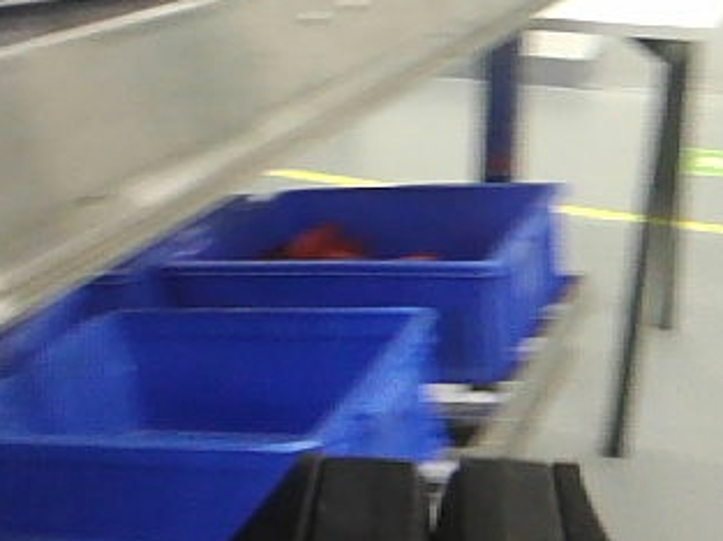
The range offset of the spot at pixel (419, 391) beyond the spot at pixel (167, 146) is 0.64 m.
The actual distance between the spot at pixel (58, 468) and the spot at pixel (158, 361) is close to 0.32 m.
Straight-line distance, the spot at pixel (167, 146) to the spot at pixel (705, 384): 1.97 m.
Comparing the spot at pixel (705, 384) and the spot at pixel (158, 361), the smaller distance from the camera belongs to the spot at pixel (158, 361).
